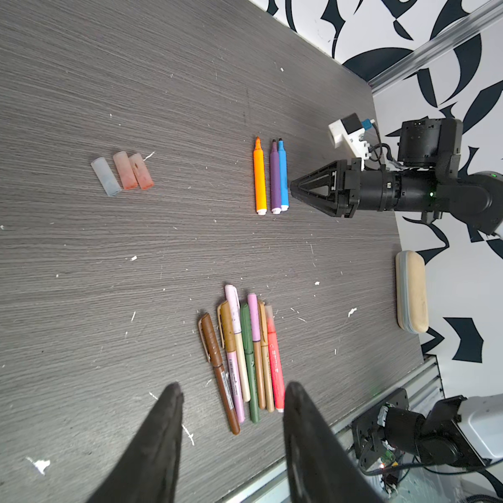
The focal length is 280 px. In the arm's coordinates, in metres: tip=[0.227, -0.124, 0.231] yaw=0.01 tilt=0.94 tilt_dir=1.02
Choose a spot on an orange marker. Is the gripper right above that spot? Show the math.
Orange marker: pixel (259, 151)
Spot straight below the gripper: (90, 355)
Error right in the picture ≈ 0.208 m
Error up in the picture ≈ 0.274 m
Picture right, in the arm's axes = (cos(yaw), sin(yaw)) = (cos(0.01), sin(0.01)) = (1.000, 0.010)
Picture up, in the arm's axes = (-sin(yaw), cos(yaw)) = (-0.010, 1.000)
Move = error right × picture right + error up × picture up = 0.208 × (1.000, 0.010) + 0.274 × (-0.010, 1.000) = (0.205, 0.276) m
Target = tip + move = (0.227, -0.124) + (0.205, 0.276) = (0.432, 0.152) m
Length of the move = √(0.205² + 0.276²) = 0.344 m
Lined up (within 0.02 m)? 0.344 ≥ 0.02, so no
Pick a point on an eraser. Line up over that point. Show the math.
Eraser: pixel (122, 159)
Spot straight below the gripper: (90, 355)
Error right in the picture ≈ 0.006 m
Error up in the picture ≈ 0.189 m
Picture right, in the arm's axes = (cos(yaw), sin(yaw)) = (cos(0.01), sin(0.01)) = (1.000, 0.010)
Picture up, in the arm's axes = (-sin(yaw), cos(yaw)) = (-0.010, 1.000)
Move = error right × picture right + error up × picture up = 0.006 × (1.000, 0.010) + 0.189 × (-0.010, 1.000) = (0.004, 0.189) m
Target = tip + move = (0.227, -0.124) + (0.004, 0.189) = (0.231, 0.065) m
Length of the move = √(0.004² + 0.189²) = 0.189 m
Lined up before moving (within 0.02 m)? 0.189 ≥ 0.02, so no
